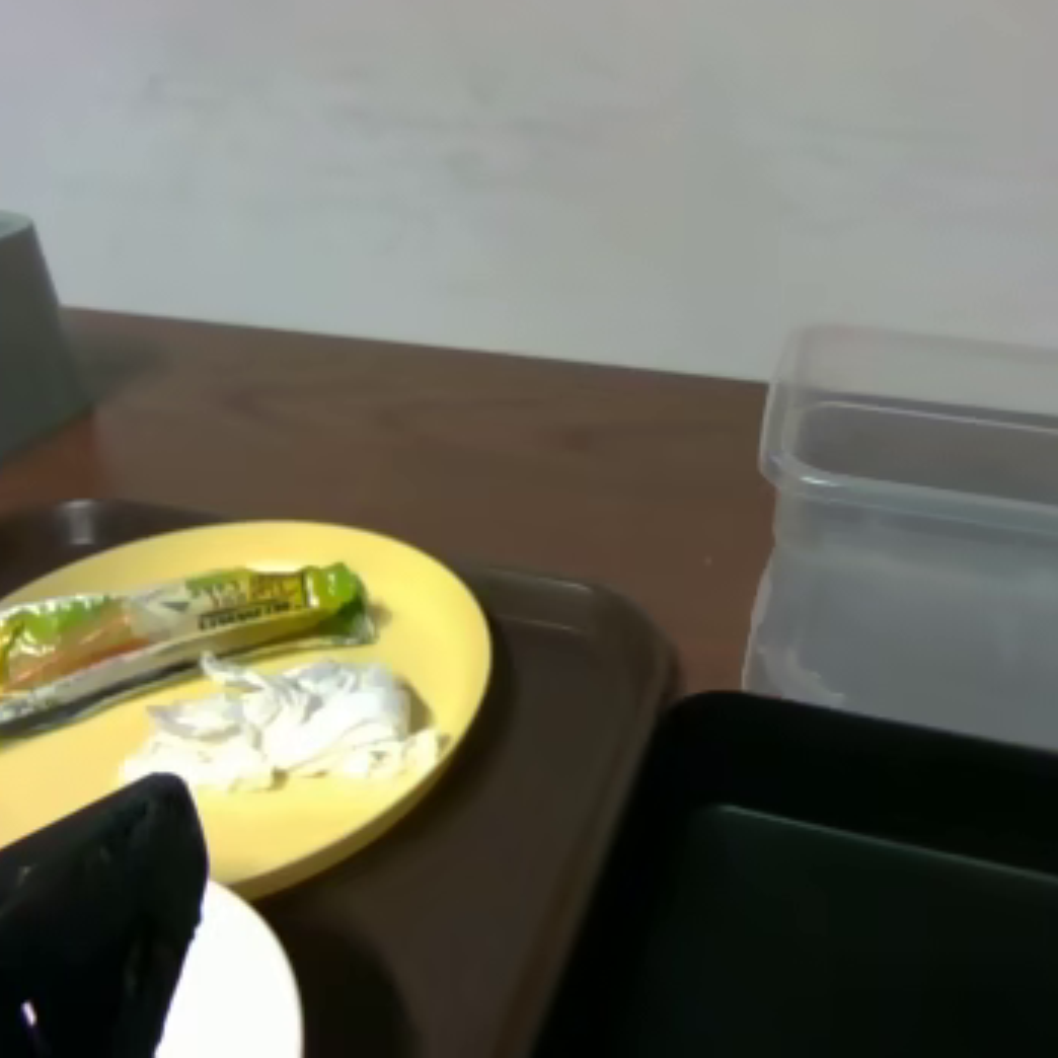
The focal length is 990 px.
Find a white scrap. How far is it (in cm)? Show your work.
Position in the image: (314, 722)
Edges: (153, 719), (438, 733)
Size in the image = sqrt((438 - 153)**2 + (733 - 719)**2) = 285 px
Actual size ~ 9.2 cm
Distance = focal length * actual size / size in the image = 990 * 9.2 / 285 = 32.0 cm
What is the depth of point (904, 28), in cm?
51.2
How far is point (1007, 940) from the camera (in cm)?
28.0
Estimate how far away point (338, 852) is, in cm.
28.1
